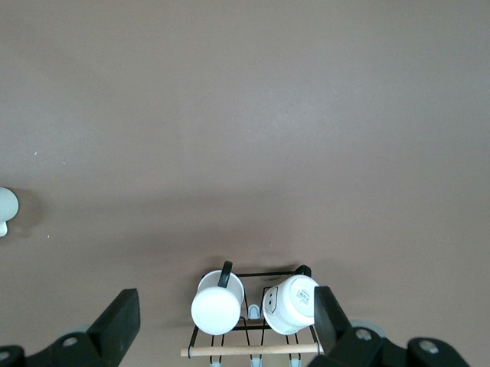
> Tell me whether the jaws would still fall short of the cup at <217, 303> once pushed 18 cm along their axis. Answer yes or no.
Yes
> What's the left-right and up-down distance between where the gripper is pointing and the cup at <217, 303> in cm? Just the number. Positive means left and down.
(+3.8, +18.5)
